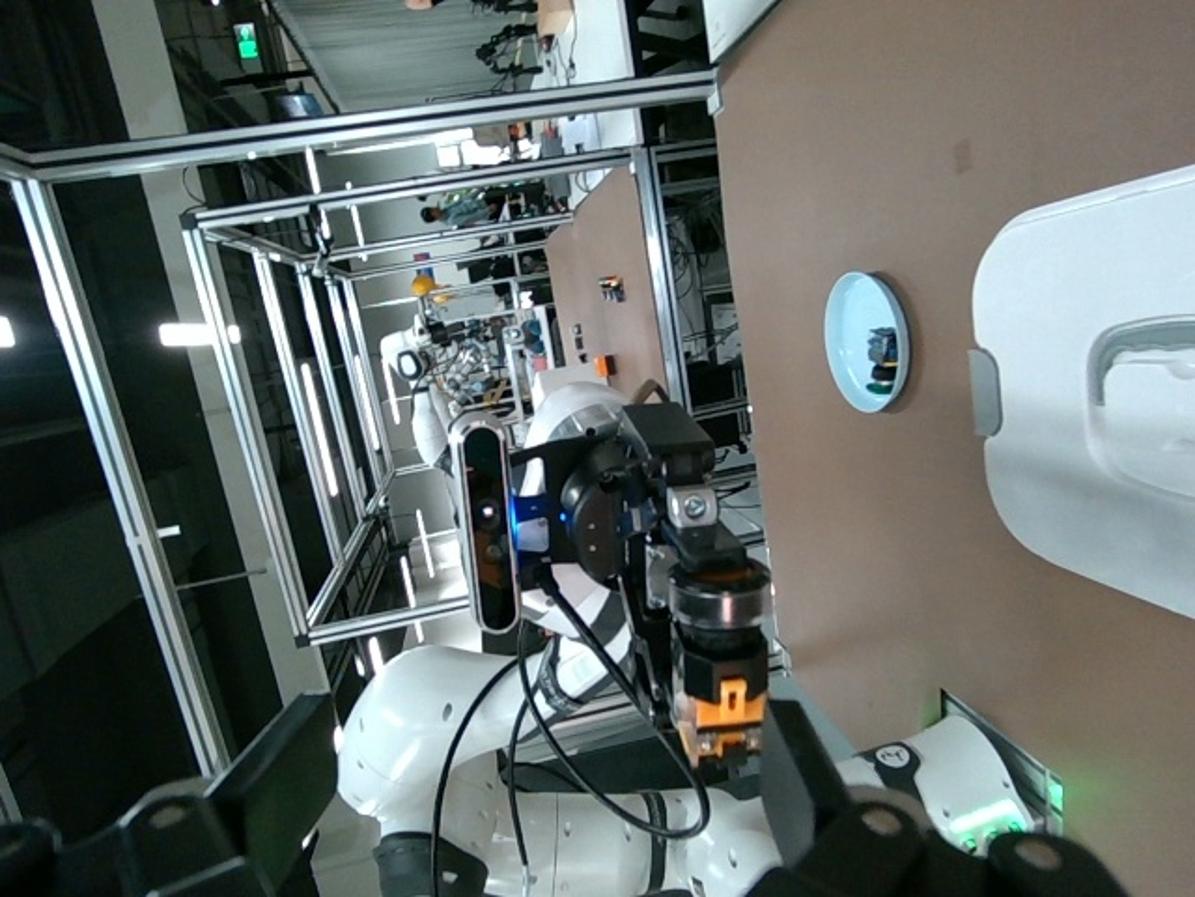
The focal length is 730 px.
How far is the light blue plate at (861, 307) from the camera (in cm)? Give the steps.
True span ≈ 17.5 cm
Opposite edges: (867, 275), (867, 412)
Span in pixels = 412 − 275 = 137 px
Depth = focal length × true span ÷ span in pixels = 730 × 17.5 ÷ 137 = 93.2 cm
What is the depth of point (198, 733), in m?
1.354
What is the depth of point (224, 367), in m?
1.931
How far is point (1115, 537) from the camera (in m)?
0.427
